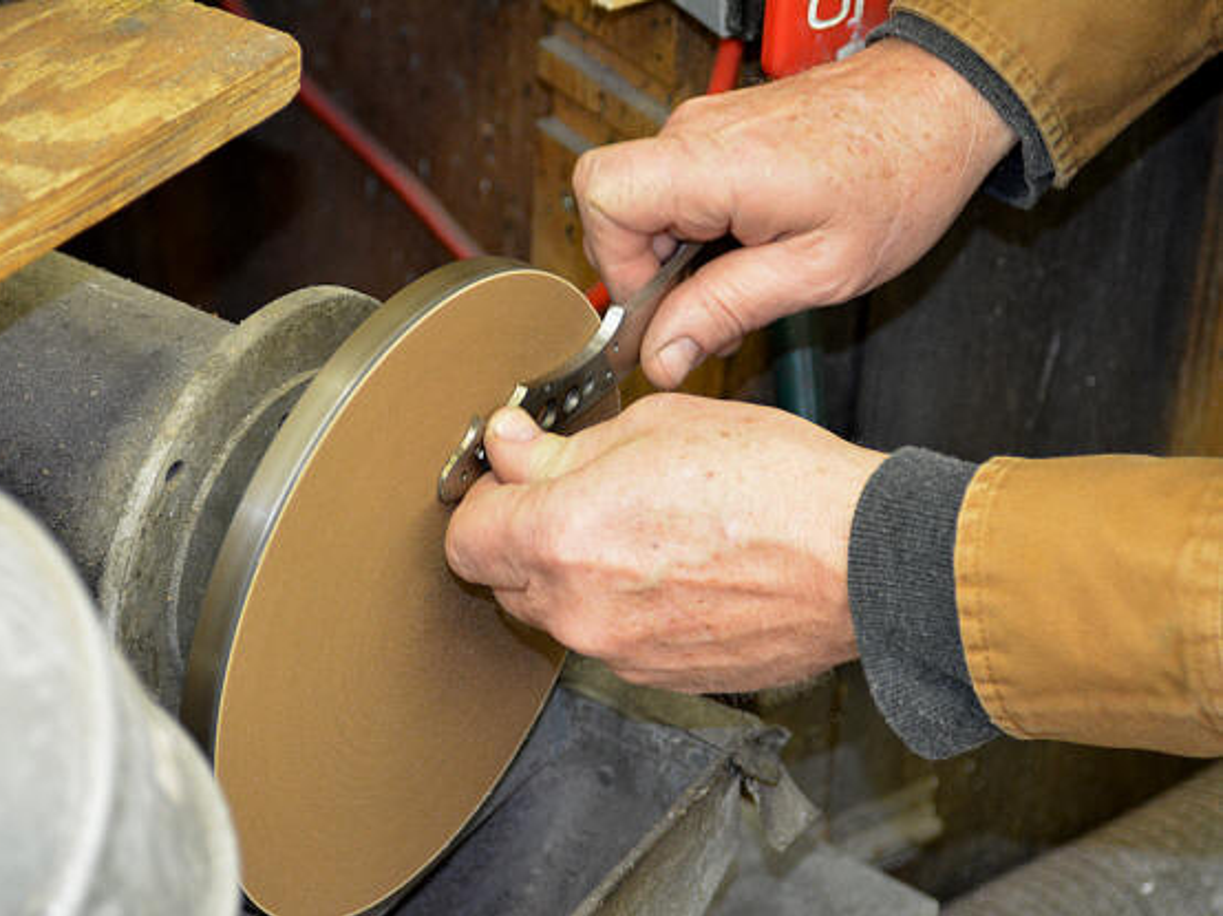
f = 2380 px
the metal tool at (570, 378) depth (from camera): 0.803m
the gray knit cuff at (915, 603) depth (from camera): 0.725m
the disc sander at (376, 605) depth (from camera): 0.760m
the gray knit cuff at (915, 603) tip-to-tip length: 0.095m
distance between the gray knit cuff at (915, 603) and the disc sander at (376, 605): 0.170m
